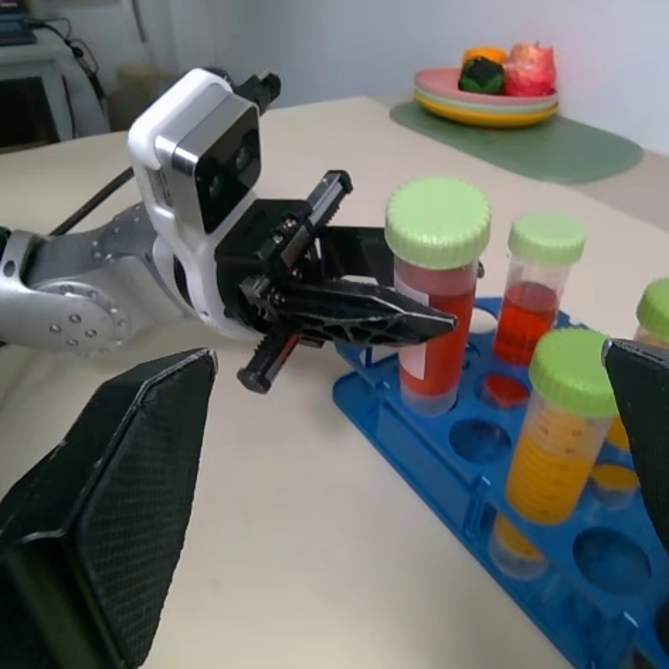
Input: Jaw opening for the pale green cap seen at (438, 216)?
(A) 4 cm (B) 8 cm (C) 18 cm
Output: (A)
